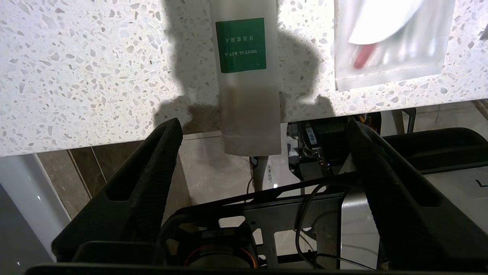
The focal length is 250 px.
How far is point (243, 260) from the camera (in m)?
0.29
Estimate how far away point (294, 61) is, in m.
0.16
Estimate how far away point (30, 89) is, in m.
0.16
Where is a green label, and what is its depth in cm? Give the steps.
Pixel: (241, 42)
Endpoints: (239, 19), (244, 70)
Span in the image = √((244 − 239)² + (70 − 19)²) = 51 px
Real span ≈ 2.7 cm
Distance = focal length × real span ÷ span in the image = 250 × 2.7 ÷ 51 = 13.2 cm
